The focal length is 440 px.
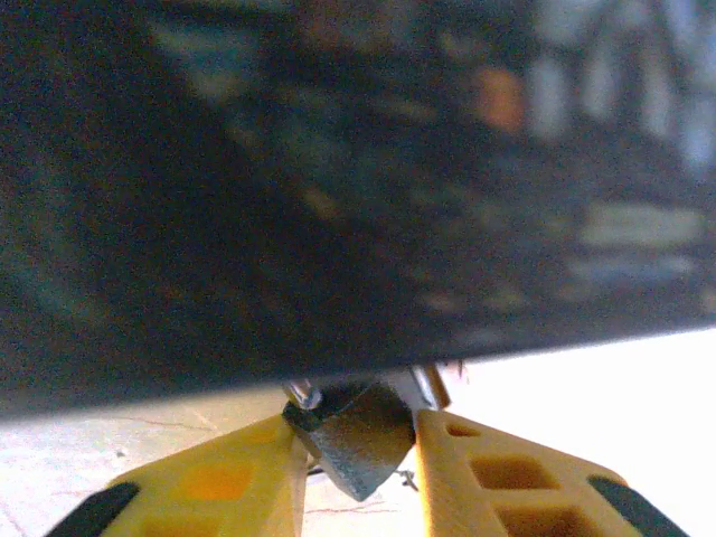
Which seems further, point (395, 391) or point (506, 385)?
point (506, 385)

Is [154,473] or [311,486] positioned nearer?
[154,473]

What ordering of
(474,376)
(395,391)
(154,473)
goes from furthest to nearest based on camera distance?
(474,376) → (395,391) → (154,473)

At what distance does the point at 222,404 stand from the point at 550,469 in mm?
65

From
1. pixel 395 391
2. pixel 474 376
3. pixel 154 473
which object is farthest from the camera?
pixel 474 376

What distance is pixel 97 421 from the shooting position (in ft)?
0.291

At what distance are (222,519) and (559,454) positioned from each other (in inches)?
2.06

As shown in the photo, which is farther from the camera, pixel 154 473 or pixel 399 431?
pixel 399 431

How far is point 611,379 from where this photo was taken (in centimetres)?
12.7

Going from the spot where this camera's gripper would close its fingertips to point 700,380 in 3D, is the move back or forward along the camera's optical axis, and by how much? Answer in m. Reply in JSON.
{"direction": "forward", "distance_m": 0.045}

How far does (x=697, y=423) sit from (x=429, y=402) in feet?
0.353

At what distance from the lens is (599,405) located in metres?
0.127

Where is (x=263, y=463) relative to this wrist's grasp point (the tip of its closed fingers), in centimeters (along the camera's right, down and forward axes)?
(-1.6, -0.4, -2.3)

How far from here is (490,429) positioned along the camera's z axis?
0.080 m

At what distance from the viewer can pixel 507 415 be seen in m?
0.118

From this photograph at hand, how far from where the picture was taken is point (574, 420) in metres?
0.125

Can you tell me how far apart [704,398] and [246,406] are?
0.469 ft

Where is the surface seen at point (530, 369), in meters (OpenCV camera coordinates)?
(0.048, 0.027, 0.118)

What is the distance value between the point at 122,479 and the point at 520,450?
0.063 m

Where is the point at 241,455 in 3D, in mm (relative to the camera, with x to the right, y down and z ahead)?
(-18, 31, 72)

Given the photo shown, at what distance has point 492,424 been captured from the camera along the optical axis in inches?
4.62

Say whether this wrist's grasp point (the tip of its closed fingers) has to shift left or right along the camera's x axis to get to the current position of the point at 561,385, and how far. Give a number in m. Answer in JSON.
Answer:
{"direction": "right", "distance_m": 0.056}

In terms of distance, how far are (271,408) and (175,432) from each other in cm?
2.1

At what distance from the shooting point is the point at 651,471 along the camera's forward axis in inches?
5.22

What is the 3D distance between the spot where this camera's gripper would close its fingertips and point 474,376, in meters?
0.037

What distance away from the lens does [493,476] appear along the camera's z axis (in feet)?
0.238

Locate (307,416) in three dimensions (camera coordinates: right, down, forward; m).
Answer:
(-0.008, 0.027, 0.080)
